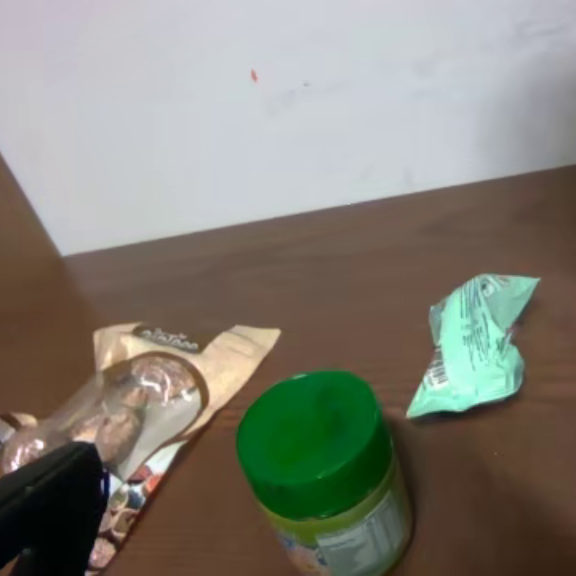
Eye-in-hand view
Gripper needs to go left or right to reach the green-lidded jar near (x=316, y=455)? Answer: left
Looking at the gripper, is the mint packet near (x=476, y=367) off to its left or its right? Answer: right
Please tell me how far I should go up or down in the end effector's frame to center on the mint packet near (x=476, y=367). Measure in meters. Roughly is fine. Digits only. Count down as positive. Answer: 0.10
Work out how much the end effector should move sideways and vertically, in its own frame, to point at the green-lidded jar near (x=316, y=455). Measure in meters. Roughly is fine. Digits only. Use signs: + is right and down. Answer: [-0.01, 0.08]
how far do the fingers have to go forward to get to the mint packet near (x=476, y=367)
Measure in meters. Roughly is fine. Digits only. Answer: 0.17
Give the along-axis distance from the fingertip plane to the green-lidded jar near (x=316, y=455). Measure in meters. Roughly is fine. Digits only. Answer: 0.09
